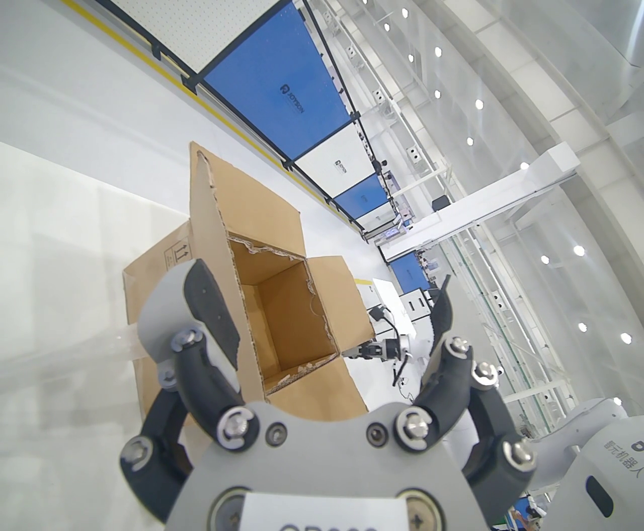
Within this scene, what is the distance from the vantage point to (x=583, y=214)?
401.4 cm

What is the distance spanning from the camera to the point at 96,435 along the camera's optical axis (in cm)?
25.2

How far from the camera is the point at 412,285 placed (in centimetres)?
568.5

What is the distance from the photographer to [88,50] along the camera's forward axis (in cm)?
110.5

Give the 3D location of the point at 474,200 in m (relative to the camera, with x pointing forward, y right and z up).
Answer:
(4.481, 2.824, 1.243)

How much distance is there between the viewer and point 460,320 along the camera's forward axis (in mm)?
93

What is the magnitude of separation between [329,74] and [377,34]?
18.760 feet

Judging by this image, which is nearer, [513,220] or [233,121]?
[233,121]

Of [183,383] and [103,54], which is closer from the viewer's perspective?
[183,383]

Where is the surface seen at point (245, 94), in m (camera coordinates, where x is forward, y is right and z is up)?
(2.033, -0.700, 1.492)

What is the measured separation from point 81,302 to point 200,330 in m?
0.349

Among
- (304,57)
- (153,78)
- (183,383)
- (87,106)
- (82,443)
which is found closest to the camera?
(183,383)

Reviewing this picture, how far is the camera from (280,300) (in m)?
0.565

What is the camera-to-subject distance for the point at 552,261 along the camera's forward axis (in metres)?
4.974

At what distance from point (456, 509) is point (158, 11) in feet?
7.750

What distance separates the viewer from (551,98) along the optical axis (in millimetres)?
3684

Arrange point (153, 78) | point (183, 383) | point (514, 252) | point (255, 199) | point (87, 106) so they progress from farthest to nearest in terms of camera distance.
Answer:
1. point (514, 252)
2. point (153, 78)
3. point (87, 106)
4. point (255, 199)
5. point (183, 383)

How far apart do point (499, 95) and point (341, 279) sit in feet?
19.627

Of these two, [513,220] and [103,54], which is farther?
[513,220]

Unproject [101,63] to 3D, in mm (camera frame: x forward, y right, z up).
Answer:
(1158, -1203, 1087)

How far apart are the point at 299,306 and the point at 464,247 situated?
683.5 cm

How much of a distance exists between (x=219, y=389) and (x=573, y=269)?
6.753 m

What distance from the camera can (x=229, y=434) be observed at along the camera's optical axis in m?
0.058
